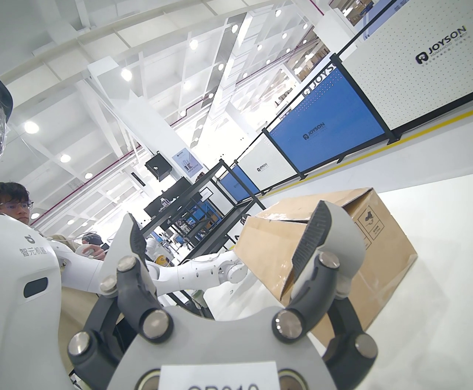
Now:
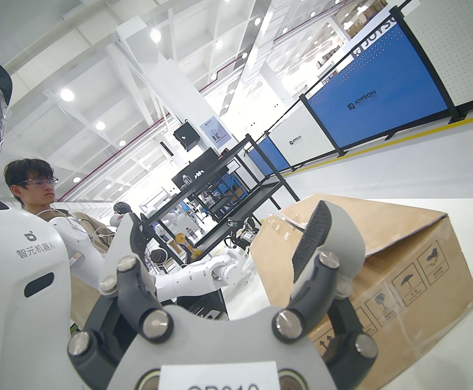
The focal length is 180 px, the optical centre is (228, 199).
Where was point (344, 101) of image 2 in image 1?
[299, 132]
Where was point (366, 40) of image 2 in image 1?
[314, 82]
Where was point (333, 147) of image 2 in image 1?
[295, 172]
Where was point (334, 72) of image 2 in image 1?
[289, 110]
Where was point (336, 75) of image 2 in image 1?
[291, 112]
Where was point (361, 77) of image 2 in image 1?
[311, 112]
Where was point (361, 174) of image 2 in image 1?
[322, 192]
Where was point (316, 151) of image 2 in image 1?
[281, 176]
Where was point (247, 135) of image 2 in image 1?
[221, 160]
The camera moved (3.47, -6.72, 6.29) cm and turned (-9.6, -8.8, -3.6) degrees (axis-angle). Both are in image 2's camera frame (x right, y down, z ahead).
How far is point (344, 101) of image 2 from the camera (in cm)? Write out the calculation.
Same point in image 1: (299, 132)
Lens distortion: too large to triangulate
Estimated depth ≈ 224.4 cm
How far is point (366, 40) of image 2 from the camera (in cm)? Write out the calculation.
Same point in image 1: (314, 82)
Lens distortion: too large to triangulate
Estimated depth ≈ 160.2 cm
